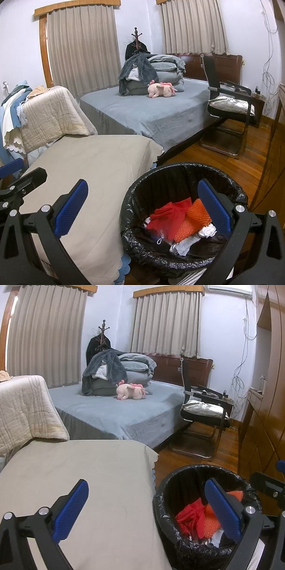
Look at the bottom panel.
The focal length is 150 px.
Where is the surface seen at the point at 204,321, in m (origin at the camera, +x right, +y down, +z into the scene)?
(1.064, -1.914, 1.922)

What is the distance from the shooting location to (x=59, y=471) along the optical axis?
0.420 meters

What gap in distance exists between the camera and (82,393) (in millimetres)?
1618

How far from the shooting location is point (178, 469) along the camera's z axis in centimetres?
46.2

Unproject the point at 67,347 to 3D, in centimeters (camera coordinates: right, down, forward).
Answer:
(-138.4, -151.0, 215.9)

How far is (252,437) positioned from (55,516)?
1456mm

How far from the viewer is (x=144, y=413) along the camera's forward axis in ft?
3.591

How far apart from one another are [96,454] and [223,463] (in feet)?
4.380

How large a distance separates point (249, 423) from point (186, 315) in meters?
2.120

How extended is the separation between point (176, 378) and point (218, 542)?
2584 mm

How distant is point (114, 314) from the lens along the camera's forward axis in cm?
264.9

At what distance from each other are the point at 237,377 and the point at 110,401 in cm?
206.9

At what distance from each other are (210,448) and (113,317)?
3.364 meters

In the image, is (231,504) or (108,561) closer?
(231,504)

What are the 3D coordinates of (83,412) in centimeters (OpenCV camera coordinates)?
(-44.0, -11.7, 104.3)

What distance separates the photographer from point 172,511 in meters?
0.391

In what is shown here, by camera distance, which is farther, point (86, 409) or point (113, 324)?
point (113, 324)

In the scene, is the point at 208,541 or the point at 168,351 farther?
the point at 168,351

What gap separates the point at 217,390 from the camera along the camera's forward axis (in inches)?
87.99

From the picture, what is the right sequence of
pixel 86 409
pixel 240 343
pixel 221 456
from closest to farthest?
pixel 86 409 < pixel 221 456 < pixel 240 343

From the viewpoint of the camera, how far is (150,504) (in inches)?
13.86

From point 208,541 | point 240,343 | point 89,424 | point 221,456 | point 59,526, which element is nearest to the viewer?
point 59,526

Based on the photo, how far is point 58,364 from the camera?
2.155 m
